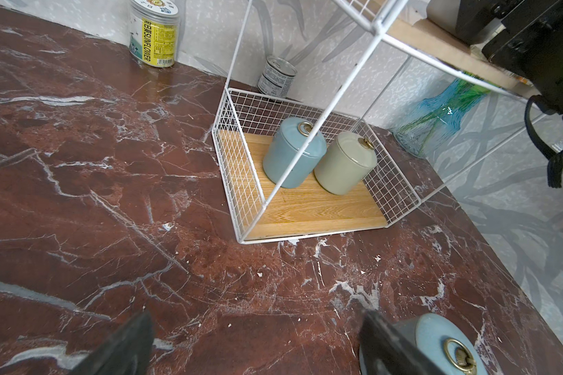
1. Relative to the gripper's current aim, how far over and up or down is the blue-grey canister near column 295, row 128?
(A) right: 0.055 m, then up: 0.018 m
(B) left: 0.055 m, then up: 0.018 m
(A) right: 0.055 m, then up: 0.018 m
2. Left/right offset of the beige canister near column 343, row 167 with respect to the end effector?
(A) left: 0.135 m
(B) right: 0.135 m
(B) right: 0.135 m
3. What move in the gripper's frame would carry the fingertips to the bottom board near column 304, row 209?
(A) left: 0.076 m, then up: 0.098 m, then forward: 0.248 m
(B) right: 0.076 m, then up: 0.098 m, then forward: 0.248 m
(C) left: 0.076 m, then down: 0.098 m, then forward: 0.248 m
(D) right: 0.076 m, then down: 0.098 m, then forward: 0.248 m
(D) right: 0.076 m, then down: 0.098 m, then forward: 0.248 m
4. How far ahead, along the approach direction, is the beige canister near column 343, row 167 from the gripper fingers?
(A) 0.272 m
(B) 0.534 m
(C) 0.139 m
(A) 0.272 m
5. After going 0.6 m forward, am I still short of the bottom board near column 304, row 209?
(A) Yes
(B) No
(B) No
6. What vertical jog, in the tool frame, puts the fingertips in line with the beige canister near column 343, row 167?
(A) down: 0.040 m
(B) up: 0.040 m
(A) down: 0.040 m
